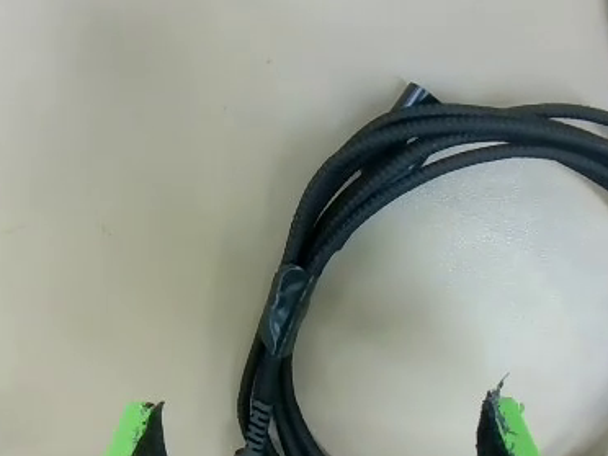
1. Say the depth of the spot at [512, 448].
approx. 11.6 cm
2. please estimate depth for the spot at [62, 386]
approx. 20.3 cm
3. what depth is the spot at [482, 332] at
approx. 19.5 cm
